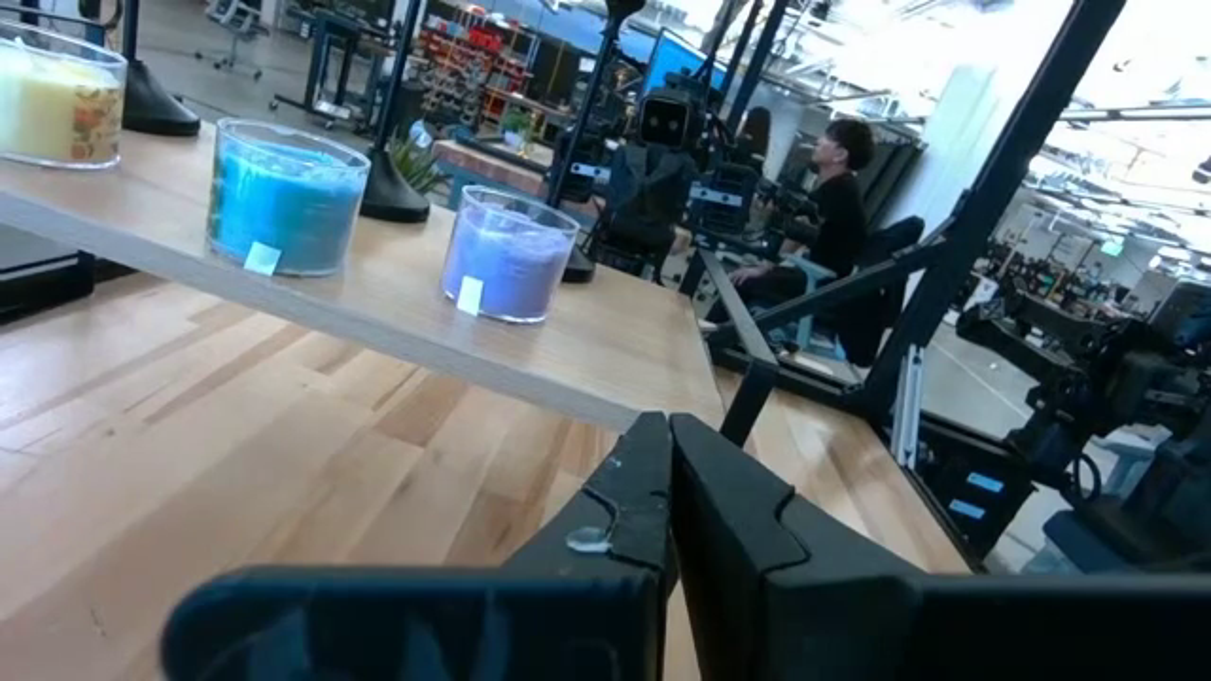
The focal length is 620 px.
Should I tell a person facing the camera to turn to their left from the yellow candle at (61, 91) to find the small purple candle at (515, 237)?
yes

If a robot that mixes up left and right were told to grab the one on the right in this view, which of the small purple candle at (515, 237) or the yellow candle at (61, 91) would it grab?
the yellow candle

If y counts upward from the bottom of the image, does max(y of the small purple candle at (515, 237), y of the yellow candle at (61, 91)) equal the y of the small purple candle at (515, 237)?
no

